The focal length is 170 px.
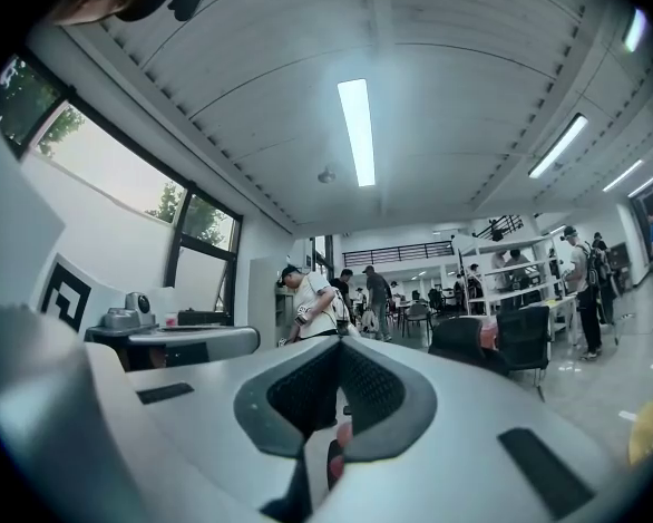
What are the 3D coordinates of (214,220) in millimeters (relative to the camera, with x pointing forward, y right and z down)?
(2099, -1570, -561)

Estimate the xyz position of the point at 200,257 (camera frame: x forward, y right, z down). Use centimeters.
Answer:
(194.1, -165.5, -4.6)

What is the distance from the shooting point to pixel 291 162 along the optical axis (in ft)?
6.14

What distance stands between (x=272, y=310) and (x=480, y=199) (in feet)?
12.58

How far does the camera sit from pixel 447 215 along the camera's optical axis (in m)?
2.69

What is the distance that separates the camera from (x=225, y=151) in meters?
1.60

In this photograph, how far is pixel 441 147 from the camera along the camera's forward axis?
4.917 feet

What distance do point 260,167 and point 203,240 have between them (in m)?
1.19

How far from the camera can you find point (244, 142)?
1.52 m

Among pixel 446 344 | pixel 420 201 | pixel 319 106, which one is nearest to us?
pixel 446 344

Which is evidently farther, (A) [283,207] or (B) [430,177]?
(A) [283,207]

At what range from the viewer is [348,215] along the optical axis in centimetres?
326.1

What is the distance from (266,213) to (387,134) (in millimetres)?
2122

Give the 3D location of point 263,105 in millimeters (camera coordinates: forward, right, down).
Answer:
(1141, -597, -1398)

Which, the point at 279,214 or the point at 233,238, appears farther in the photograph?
the point at 279,214

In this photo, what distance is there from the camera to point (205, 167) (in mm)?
1558

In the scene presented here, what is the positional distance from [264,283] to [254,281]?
0.540 ft

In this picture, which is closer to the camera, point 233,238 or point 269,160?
point 269,160

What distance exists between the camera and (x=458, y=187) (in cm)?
218.4

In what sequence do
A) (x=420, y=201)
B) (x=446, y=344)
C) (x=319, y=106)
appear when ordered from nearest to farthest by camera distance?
(x=446, y=344) < (x=319, y=106) < (x=420, y=201)

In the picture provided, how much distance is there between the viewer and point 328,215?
3242 mm

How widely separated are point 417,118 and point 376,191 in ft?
4.23

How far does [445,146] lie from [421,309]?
307.1 centimetres
